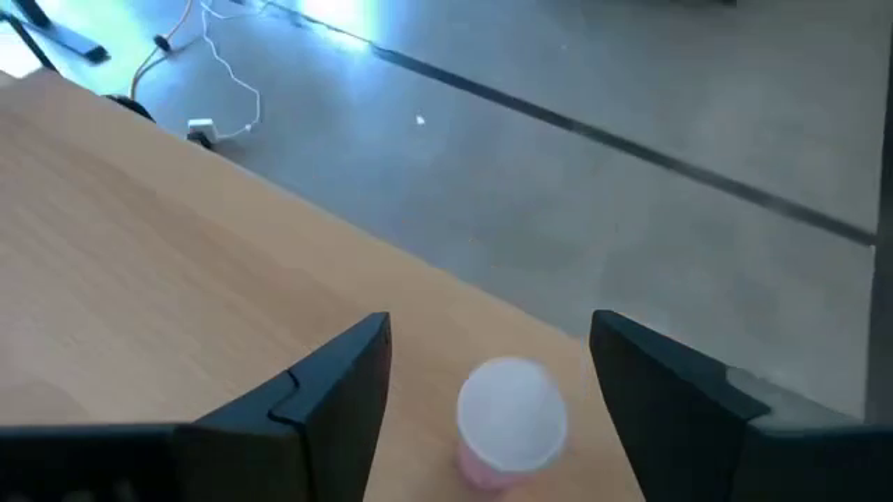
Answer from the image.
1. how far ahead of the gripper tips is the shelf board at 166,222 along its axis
10.3 centimetres
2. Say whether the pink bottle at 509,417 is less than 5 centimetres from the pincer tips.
yes
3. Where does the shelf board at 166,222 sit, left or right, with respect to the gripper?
left
